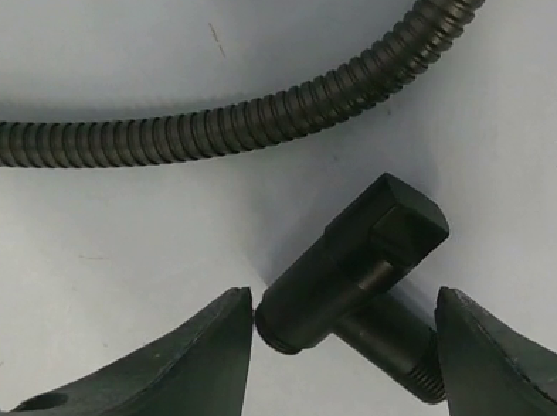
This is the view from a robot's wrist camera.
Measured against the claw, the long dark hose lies left.
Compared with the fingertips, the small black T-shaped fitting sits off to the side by 0.003 meters to the right.
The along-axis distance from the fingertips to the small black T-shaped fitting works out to 0.008 meters.
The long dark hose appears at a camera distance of 0.159 meters.
